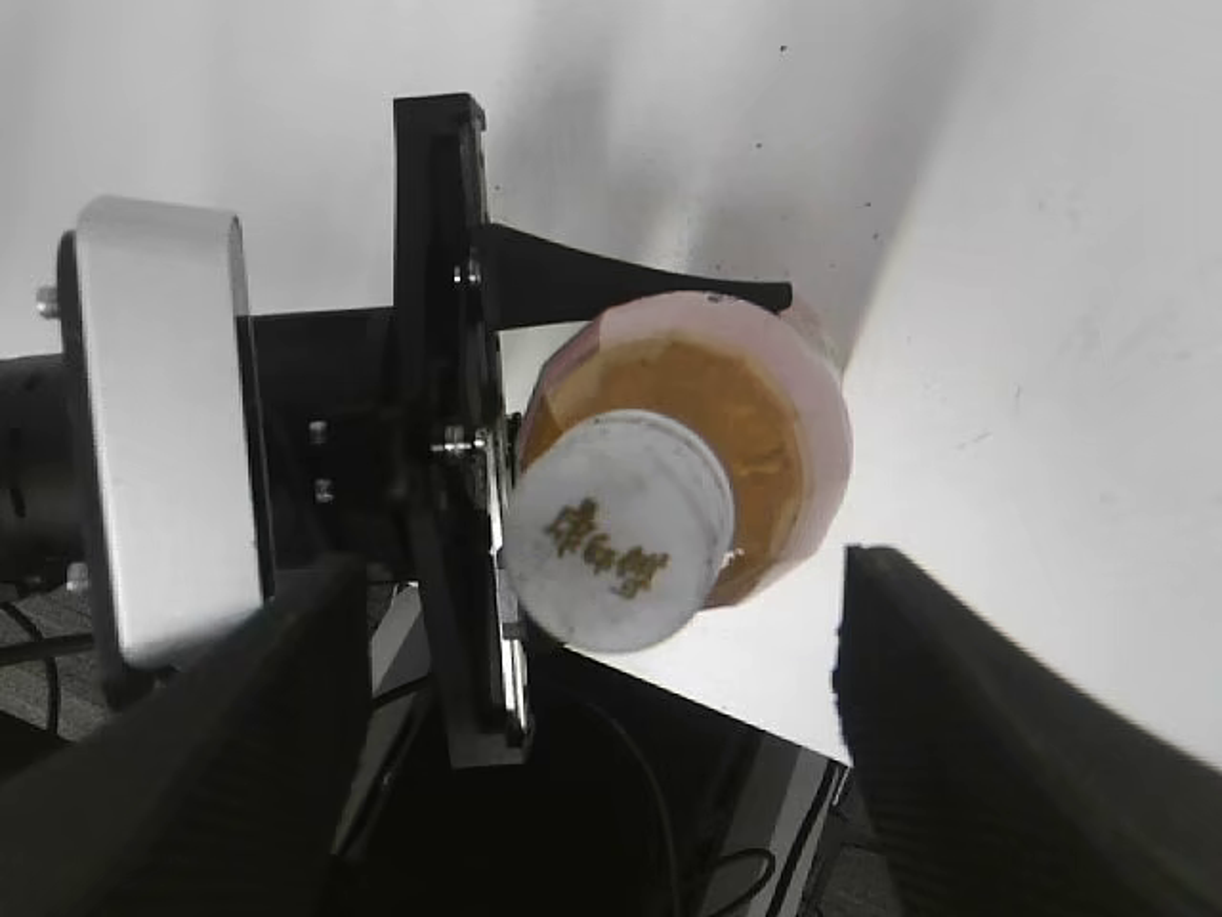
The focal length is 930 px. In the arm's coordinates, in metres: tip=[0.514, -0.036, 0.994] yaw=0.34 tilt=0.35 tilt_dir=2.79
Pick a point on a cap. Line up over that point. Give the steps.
Cap: at (613, 532)
Going straight down, the gripper lands at: (606, 620)
Gap right in the image ~ 0.003 m
Gap up in the image ~ 0.015 m
Image right, in the arm's axes = (cos(yaw), sin(yaw)) = (cos(0.34), sin(0.34)) = (0.943, 0.333)
Image up, in the arm's axes = (-sin(yaw), cos(yaw)) = (-0.333, 0.943)
Move = gap right * image right + gap up * image up = 0.003 * (0.943, 0.333) + 0.015 * (-0.333, 0.943) = (-0.002, 0.015) m
New position = tip + move = (0.514, -0.036) + (-0.002, 0.015) = (0.512, -0.021) m
Length of the move = sqrt((-0.002)**2 + 0.015**2) = 0.015 m
Lined up before moving (within 0.02 m)? 0.015 < 0.02, so yes
